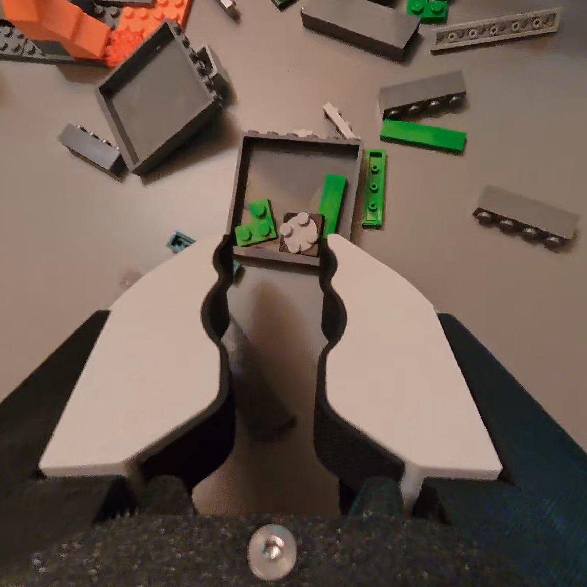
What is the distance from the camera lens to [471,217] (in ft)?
0.52

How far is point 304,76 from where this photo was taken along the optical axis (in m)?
0.18

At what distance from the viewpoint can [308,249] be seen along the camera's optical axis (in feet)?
0.52

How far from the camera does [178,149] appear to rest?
0.18 meters

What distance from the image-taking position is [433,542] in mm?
53

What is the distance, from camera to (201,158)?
6.96 inches

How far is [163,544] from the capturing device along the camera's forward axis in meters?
0.05

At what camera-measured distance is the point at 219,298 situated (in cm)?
10.2

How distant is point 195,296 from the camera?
9.6cm

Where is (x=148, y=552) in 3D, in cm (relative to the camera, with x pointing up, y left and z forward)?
(-3.0, 1.7, 5.0)
